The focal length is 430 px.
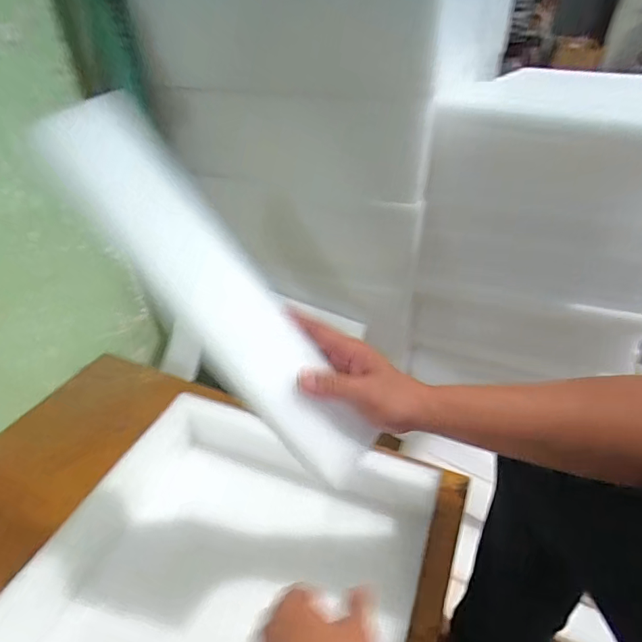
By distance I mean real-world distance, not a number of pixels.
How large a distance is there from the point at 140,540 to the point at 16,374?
436mm

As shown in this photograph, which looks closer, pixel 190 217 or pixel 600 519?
pixel 190 217

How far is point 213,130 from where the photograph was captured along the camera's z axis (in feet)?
2.761

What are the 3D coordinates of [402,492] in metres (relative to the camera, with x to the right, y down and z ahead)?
(0.117, 0.247, 0.623)

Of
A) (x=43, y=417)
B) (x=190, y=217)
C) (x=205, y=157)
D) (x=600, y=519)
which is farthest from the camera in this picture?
(x=205, y=157)

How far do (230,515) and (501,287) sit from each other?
24.01 inches

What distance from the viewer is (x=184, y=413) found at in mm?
664

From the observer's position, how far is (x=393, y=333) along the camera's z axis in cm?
95.9

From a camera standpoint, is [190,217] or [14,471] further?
[14,471]

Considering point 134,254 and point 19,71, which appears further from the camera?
point 19,71

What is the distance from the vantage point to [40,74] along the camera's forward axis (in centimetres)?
70.3

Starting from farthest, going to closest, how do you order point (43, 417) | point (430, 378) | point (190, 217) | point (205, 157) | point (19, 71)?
point (430, 378) → point (205, 157) → point (43, 417) → point (19, 71) → point (190, 217)

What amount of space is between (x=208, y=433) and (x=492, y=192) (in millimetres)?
658

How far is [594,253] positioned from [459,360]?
1.163 feet

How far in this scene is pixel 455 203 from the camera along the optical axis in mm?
827

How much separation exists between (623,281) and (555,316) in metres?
0.120

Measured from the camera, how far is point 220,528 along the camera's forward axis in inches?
23.87

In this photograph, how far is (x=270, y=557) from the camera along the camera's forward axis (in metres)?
0.592

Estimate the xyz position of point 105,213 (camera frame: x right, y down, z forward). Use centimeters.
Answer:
(-16.6, -8.2, 33.3)

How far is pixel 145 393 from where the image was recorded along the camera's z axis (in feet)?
2.745

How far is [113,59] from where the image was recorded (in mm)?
752

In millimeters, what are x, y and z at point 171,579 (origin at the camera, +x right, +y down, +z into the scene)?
(-192, 334, 560)

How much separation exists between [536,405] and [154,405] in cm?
66.4
